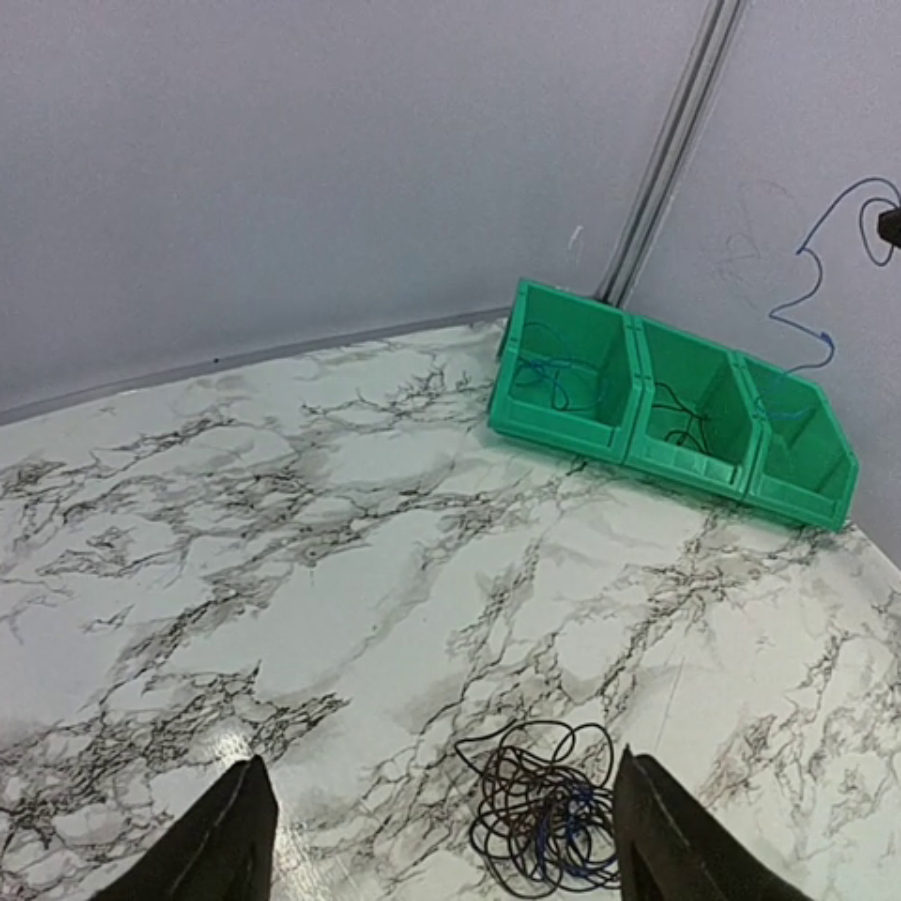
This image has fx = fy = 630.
Question: I'd like to know the width of the bright green moulded plastic bin at (569, 380). (Unit: meters) Answer in JSON.
Answer: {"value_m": 0.125}

